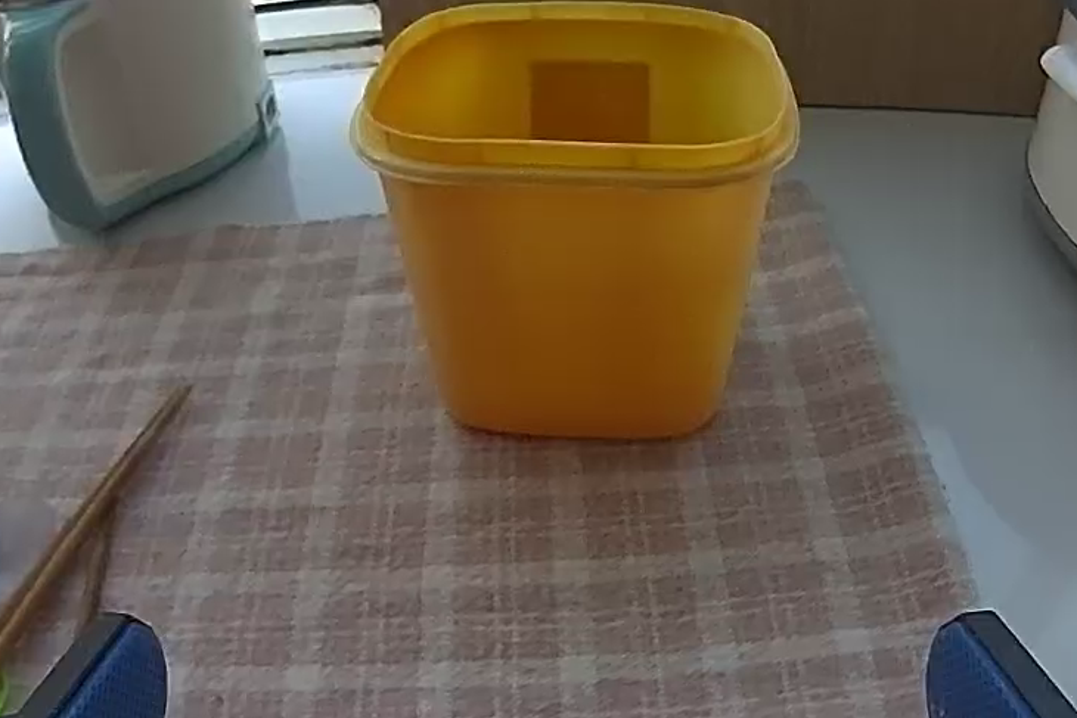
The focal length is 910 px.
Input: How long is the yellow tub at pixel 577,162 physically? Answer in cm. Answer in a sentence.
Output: The longest visible dimension of the yellow tub at pixel 577,162 is 17.2 cm.
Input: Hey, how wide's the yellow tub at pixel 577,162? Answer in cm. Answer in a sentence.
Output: The real-world width of the yellow tub at pixel 577,162 is close to 12.0 cm.
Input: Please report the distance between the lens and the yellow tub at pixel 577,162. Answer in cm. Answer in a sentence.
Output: Seen from the camera, the yellow tub at pixel 577,162 lies at a depth of 26.4 cm.
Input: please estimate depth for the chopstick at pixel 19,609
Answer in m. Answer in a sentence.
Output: Along the camera's viewing axis, the chopstick at pixel 19,609 is 0.297 m out.
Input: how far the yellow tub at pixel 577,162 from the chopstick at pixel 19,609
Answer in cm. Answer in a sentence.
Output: Taking depth into account, the yellow tub at pixel 577,162 and the chopstick at pixel 19,609 are 26.4 cm apart.
